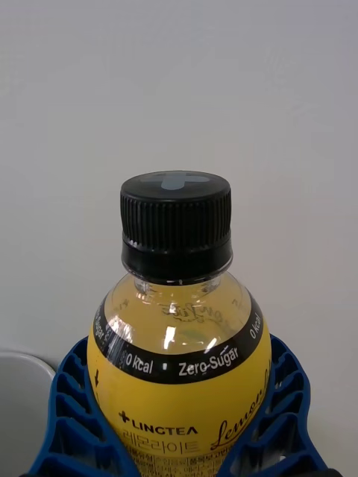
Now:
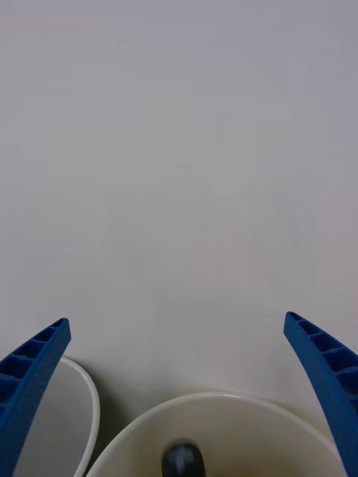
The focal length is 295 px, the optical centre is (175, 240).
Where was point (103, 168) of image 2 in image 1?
[63, 164]
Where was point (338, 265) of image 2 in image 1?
[298, 262]
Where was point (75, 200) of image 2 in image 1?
[36, 197]
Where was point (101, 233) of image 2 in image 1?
[64, 230]
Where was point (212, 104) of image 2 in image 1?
[171, 99]
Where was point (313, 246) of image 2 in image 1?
[273, 243]
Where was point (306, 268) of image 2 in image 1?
[267, 265]
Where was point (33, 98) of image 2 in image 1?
out of view
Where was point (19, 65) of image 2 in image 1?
out of view
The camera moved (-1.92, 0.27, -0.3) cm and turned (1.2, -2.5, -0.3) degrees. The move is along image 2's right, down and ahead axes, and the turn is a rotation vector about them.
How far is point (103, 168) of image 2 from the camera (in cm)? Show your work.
In image 1: (63, 164)
Lens distortion: small
Without the rotation = (63, 164) rotated by (-1.2, 2.5, 0.3) degrees = (78, 171)
Shift in x = 78 - 103 = -25 px
Pixels from centre = 78 - 175 = -97 px
Depth = (focal length * move right - pixels from centre * move ahead) / shift = (295 * (-1.92) - (-97) * (-0.3)) / (-25) = (-566.4 - 29.1) / (-25) = -595.5 / (-25) = 23.8 cm
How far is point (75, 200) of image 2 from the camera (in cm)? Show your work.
In image 1: (36, 197)
Lens distortion: small
Without the rotation = (36, 197) rotated by (-1.2, 2.5, 0.3) degrees = (52, 203)
Shift in x = 52 - 75 = -23 px
Pixels from centre = 52 - 175 = -123 px
Depth = (focal length * move right - pixels from centre * move ahead) / shift = (295 * (-1.92) - (-123) * (-0.3)) / (-23) = (-566.4 - 36.9) / (-23) = -603.3 / (-23) = 26.2 cm
